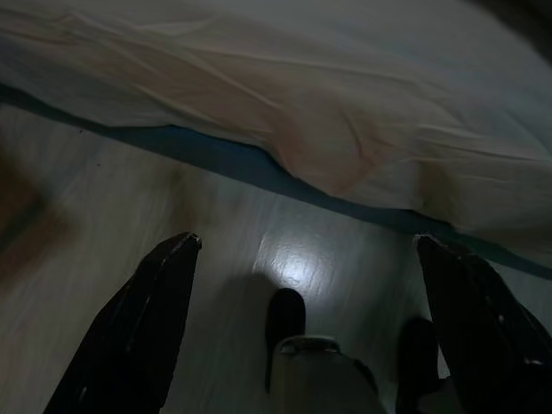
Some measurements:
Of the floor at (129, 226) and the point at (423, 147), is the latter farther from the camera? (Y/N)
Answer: N
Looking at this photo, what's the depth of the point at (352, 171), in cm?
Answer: The depth is 37.3cm.
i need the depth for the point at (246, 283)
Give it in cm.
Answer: 65.5cm from the camera.
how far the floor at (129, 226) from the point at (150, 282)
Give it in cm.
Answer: The distance is about 63.3cm.
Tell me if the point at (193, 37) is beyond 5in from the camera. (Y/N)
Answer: Y
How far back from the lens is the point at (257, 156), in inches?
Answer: Roughly 19.3in from the viewpoint.
